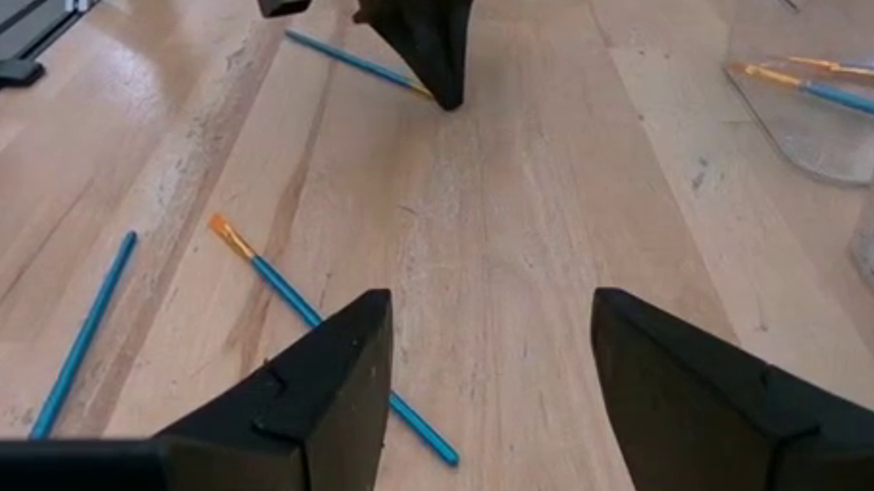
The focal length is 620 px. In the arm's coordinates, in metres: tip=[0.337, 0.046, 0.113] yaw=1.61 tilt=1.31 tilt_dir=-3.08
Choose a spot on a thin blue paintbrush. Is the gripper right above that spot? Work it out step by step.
Thin blue paintbrush: at (357, 60)
Spot straight below the gripper: below the picture
Gap right in the picture ~ -0.070 m
Gap up in the picture ~ 0.331 m
Picture right, in the arm's axes = (cos(yaw), sin(yaw)) = (cos(1.61), sin(1.61)) = (-0.039, 0.999)
Picture up, in the arm's axes = (-sin(yaw), cos(yaw)) = (-0.999, -0.039)
Move = gap right * picture right + gap up * picture up = -0.070 * (-0.039, 0.999) + 0.331 * (-0.999, -0.039) = (-0.328, -0.083) m
Goal = tip + move = (0.337, 0.046) + (-0.328, -0.083) = (0.009, -0.037) m
Distance to move = sqrt((-0.328)**2 + (-0.083)**2) = 0.338 m
Lined up (within 0.02 m)? 0.338 >= 0.02, so no
